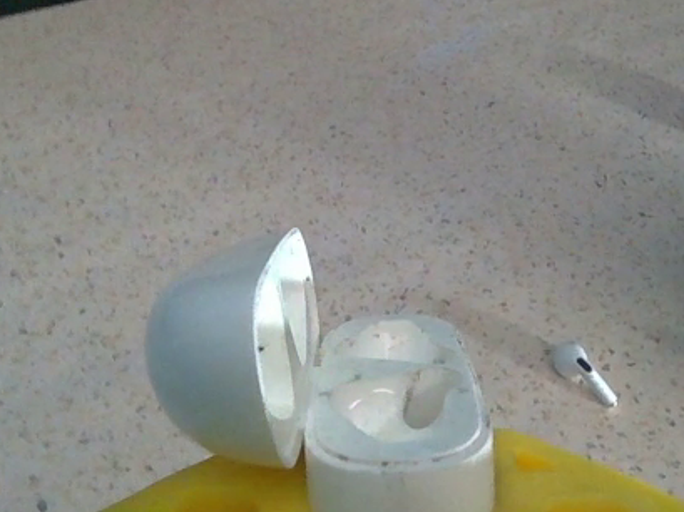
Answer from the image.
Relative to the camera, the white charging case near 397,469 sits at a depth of 6 centimetres.
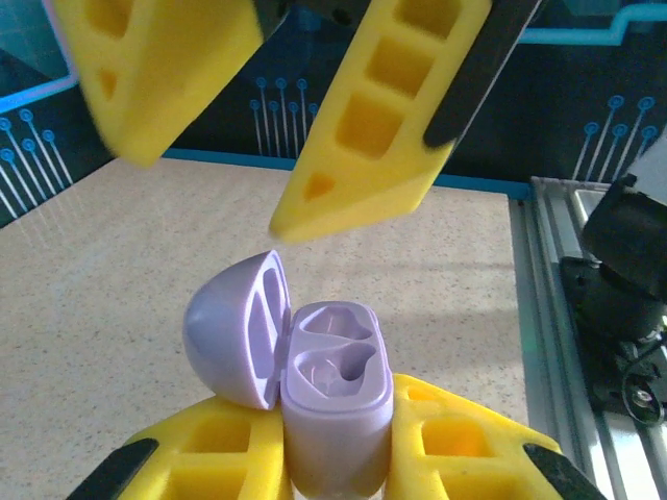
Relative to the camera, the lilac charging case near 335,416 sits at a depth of 6 centimetres.
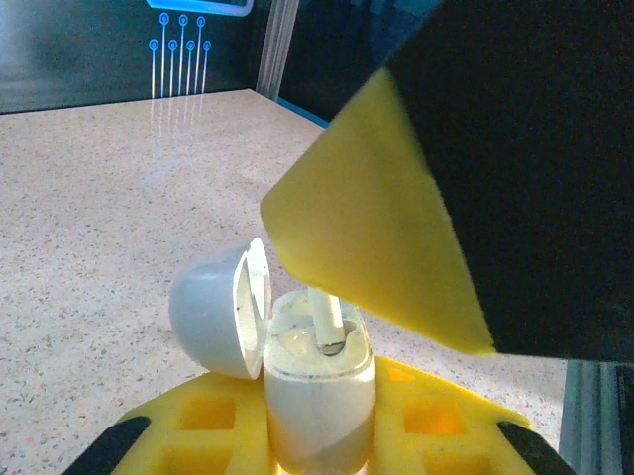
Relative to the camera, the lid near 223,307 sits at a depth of 6 centimetres.
